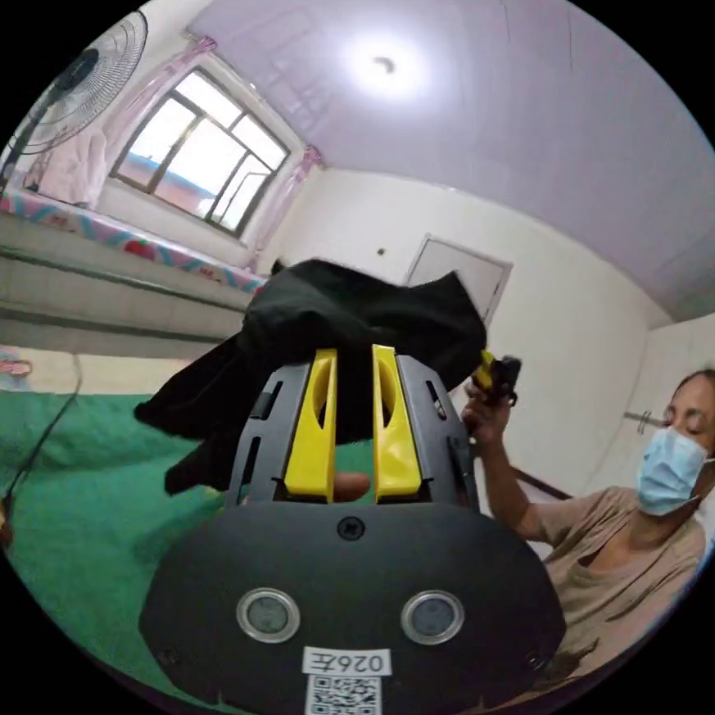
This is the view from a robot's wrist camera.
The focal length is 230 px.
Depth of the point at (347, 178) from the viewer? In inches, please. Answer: 139 inches
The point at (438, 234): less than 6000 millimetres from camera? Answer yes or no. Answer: yes
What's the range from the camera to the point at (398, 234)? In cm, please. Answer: 315 centimetres
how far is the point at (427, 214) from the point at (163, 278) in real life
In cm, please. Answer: 345 centimetres
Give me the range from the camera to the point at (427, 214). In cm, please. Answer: 302 centimetres
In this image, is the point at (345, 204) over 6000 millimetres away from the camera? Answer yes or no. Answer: no
